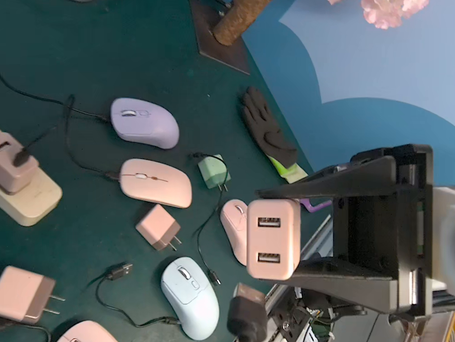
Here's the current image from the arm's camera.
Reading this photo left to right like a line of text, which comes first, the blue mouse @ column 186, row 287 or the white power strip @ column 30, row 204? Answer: the white power strip
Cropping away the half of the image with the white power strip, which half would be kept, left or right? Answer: right
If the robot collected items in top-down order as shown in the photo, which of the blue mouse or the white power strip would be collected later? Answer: the blue mouse
